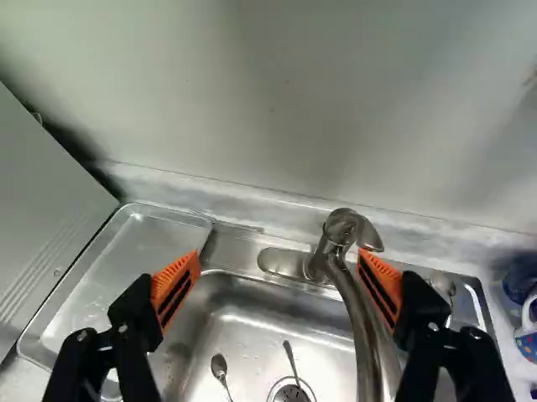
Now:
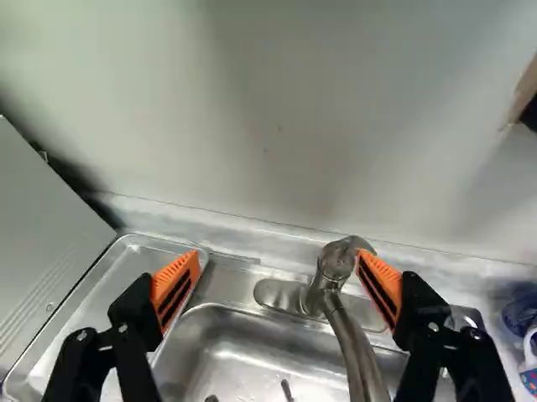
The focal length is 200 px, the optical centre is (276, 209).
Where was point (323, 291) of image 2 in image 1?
[327, 256]
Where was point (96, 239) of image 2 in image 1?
[100, 207]
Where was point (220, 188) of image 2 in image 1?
[223, 153]
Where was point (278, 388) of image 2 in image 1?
[280, 348]
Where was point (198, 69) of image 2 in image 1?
[199, 11]
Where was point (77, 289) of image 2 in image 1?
[84, 255]
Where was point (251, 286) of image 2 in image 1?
[255, 253]
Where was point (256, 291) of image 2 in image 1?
[259, 258]
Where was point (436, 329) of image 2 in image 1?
on the gripper
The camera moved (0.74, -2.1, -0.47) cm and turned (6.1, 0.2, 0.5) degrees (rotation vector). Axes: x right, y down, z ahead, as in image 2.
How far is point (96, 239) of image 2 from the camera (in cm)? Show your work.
Match in image 1: (100, 207)
Lens distortion: small
With the camera's turn undone = (100, 207) rotated by (-6.1, -0.2, -0.5) degrees = (98, 230)
Parallax in y = 230 - 239 = -9 px, too small to triangulate
Depth ≈ 42.3 cm
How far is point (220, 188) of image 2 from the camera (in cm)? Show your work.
Match in image 1: (223, 153)
Lens distortion: small
With the camera's turn undone = (223, 153) rotated by (-6.1, -0.2, -0.5) degrees = (223, 176)
Parallax in y = 176 - 188 = -12 px
Pixels from centre = 176 - 209 = -33 px
Depth = (focal length · move down - pixels from centre · move ahead) / parallax = (200 · (-2.1) - (-33) · (-0.47)) / (-12) = (-420 - 15.51) / (-12) = -435.51 / (-12) = 36.3 cm
